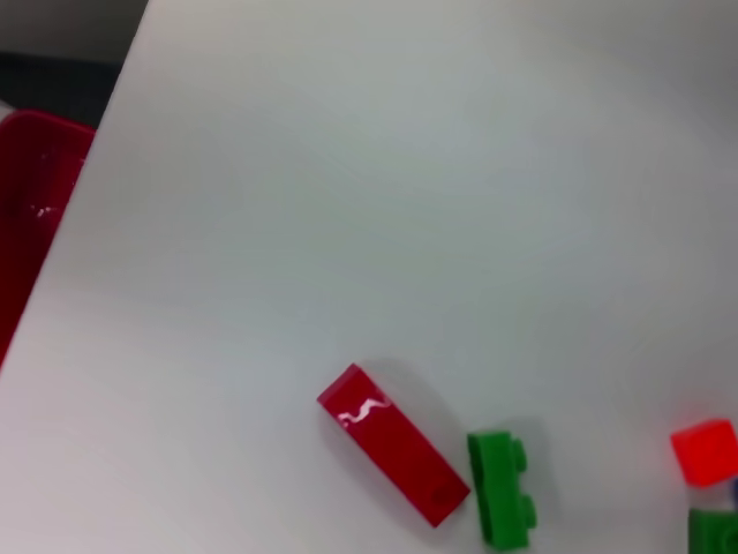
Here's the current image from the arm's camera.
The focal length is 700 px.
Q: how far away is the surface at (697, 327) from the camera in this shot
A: 21.8 cm
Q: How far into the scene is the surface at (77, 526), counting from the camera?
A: 19.4 cm
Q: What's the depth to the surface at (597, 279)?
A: 21.8 cm
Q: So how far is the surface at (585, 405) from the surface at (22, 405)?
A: 16.3 cm
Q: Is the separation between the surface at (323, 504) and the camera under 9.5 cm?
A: No
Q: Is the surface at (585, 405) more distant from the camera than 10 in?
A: No
